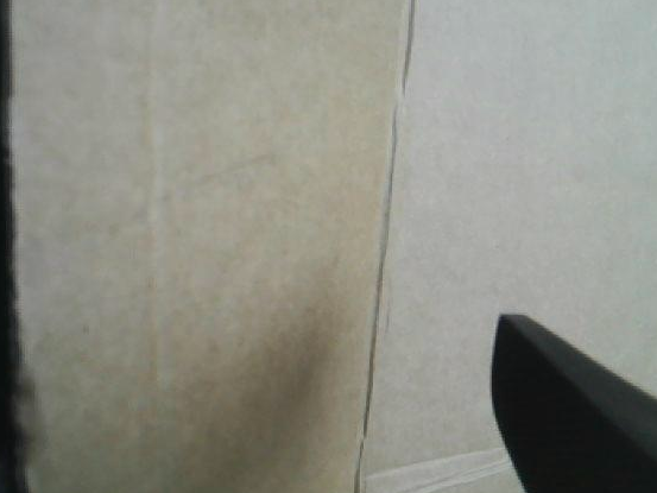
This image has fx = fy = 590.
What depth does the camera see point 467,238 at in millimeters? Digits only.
170

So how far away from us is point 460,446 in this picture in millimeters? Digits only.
188

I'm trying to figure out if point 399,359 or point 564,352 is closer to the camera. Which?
point 564,352

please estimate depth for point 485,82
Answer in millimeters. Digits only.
160

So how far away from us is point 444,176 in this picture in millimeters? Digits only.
161

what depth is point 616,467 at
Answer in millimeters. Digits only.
80

